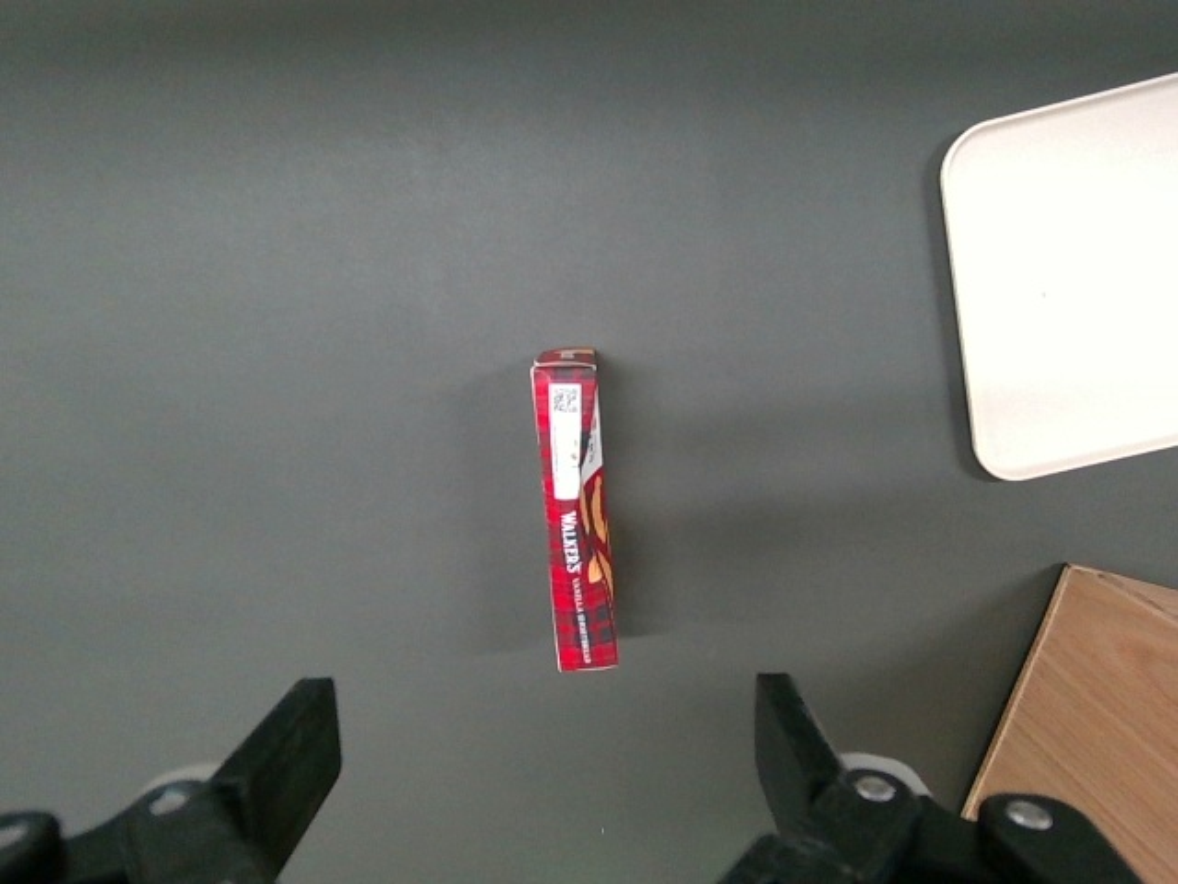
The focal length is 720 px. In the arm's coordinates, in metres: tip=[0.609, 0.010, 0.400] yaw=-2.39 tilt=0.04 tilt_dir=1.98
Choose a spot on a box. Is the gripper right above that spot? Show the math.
Box: pixel (577, 514)
Going straight down, the gripper lands at: (578, 441)
Offset right in the image ≈ -0.001 m
Offset up in the image ≈ -0.048 m
Image right, in the arm's axes = (cos(yaw), sin(yaw)) = (cos(-2.39), sin(-2.39)) = (-0.731, -0.683)
Image up, in the arm's axes = (-sin(yaw), cos(yaw)) = (0.683, -0.731)
Move = offset right × image right + offset up × image up = -0.001 × (-0.731, -0.683) + (-0.048) × (0.683, -0.731) = (-0.032, 0.036) m
New position = tip + move = (0.609, 0.010) + (-0.032, 0.036) = (0.577, 0.046) m
Length of the move = √((-0.032)² + 0.036²) = 0.048 m
Lined up (within 0.02 m)? 0.048 ≥ 0.02, so no
